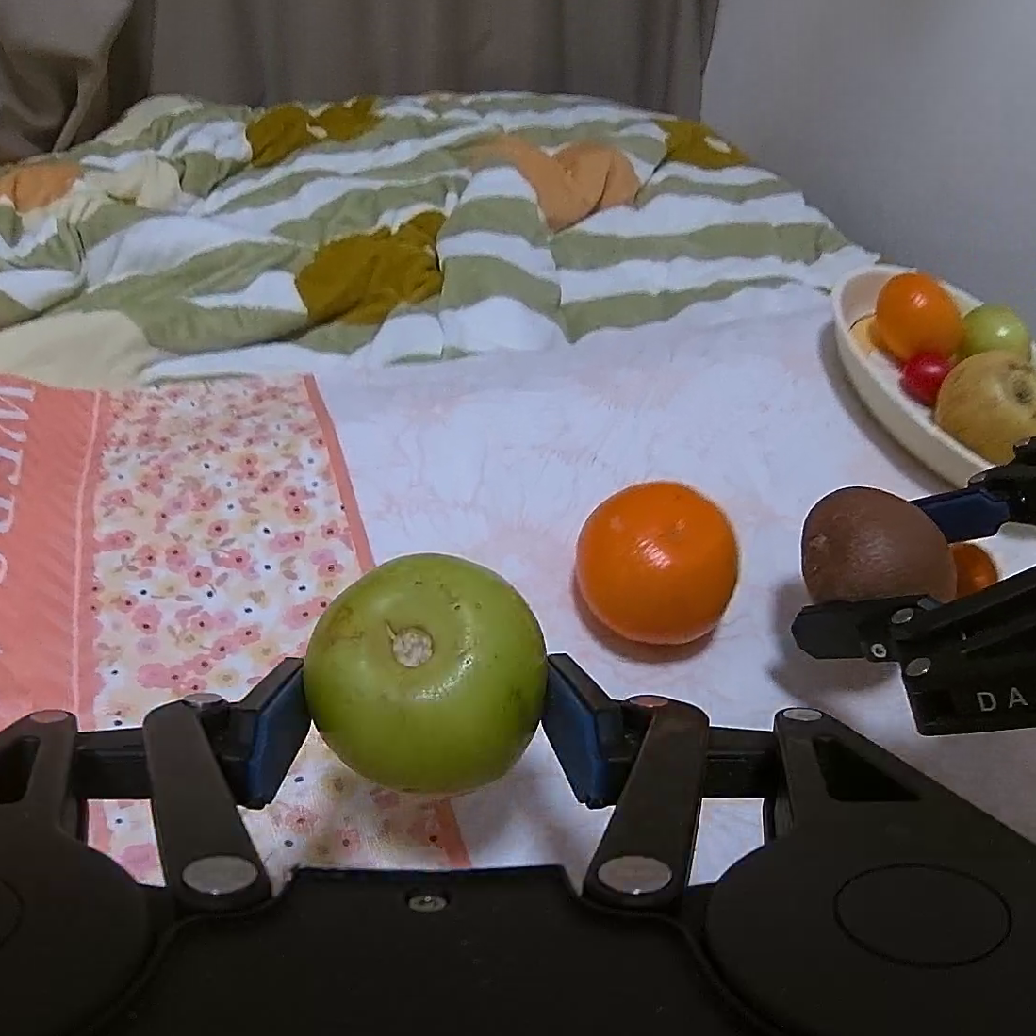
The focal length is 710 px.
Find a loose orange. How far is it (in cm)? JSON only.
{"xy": [656, 561], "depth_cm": 21.5}
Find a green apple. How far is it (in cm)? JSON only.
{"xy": [424, 671], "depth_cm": 12.5}
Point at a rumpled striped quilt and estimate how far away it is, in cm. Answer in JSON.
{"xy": [238, 232], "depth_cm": 72.0}
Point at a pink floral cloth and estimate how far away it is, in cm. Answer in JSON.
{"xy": [202, 516], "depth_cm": 27.1}
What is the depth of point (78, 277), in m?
0.71
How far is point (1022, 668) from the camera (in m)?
0.11
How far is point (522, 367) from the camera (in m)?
0.35
